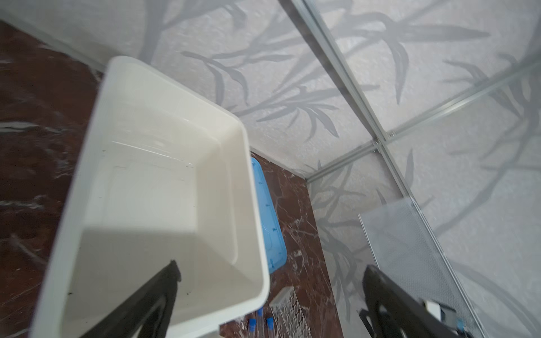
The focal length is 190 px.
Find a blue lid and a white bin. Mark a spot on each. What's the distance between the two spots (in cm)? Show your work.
Blue lid: pixel (269, 228), depth ≈ 60.0 cm
White bin: pixel (146, 189), depth ≈ 37.4 cm
Offset in the image plane ≈ 27.8 cm
Depth offset = 60.0 − 37.4 = 22.6 cm
Distance = √(offset in the image plane² + depth offset²) = √(27.8² + 22.6²) = 35.8 cm
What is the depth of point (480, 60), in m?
0.574
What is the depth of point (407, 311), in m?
0.065
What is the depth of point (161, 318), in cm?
8.3
